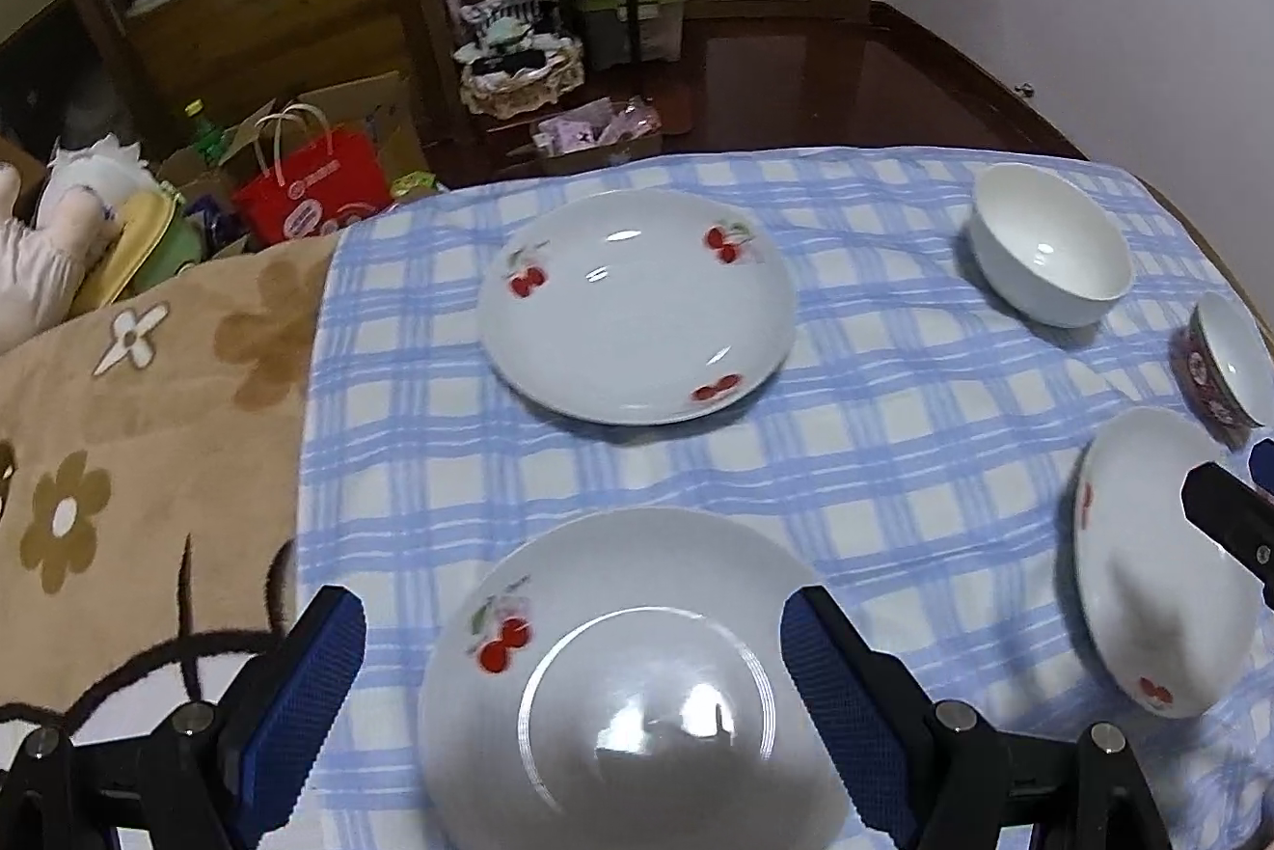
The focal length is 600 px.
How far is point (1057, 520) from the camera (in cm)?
24.4
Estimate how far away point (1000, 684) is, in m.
0.209
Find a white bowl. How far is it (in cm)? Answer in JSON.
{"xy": [1051, 250], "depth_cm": 32.4}
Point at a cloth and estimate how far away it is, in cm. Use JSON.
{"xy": [922, 428], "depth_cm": 28.6}
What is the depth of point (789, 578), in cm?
23.7
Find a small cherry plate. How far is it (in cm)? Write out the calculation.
Pixel: (649, 307)
Opposite edges: (478, 307), (795, 307)
Apparent span = 795 - 478 = 317 px
Actual span ≈ 18.7 cm
Distance from the camera = focal length * actual span / apparent span = 600 * 18.7 / 317 = 35.4 cm
